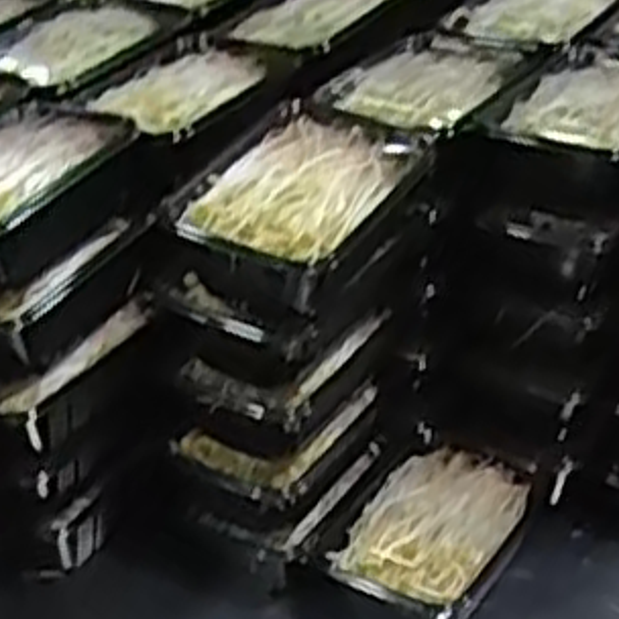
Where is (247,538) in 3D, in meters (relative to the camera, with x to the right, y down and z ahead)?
(-0.046, 0.169, 0.930)

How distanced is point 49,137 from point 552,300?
376mm

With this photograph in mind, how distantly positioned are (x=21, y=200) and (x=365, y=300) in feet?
0.931

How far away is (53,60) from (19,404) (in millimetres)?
290

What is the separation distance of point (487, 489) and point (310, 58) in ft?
1.180

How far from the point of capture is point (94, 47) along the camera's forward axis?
1.029 m

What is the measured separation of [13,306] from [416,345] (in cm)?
31.4

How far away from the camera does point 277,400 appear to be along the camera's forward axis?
34.69 inches

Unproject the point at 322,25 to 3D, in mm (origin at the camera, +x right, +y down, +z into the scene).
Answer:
(10, -222, 1052)

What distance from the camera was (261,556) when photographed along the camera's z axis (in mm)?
922

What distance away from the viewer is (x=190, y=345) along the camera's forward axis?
888 millimetres

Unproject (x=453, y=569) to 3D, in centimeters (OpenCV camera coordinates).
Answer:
(10.2, 18.4, 89.5)

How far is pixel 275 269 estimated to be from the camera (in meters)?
0.791

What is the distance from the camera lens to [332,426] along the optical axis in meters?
0.922

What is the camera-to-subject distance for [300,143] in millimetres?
874

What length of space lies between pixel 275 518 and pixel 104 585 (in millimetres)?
154

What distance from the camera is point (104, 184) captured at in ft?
2.962

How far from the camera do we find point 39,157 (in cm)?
87.7
